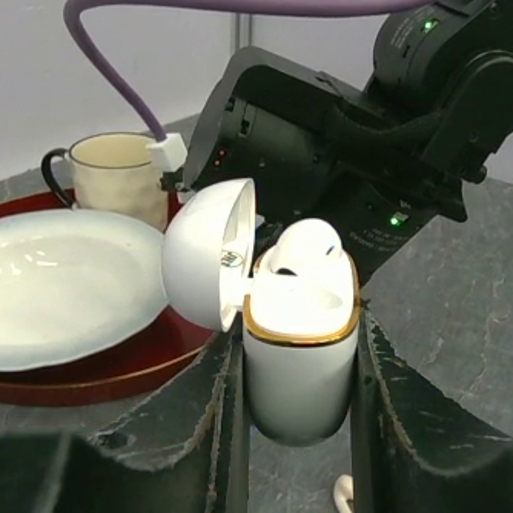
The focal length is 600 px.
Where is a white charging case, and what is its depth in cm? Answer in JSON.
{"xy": [301, 314], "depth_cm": 11.2}
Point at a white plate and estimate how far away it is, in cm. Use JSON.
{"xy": [43, 287], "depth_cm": 48.7}
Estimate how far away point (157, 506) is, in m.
0.048
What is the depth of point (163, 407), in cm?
8.9
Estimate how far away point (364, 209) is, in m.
0.284
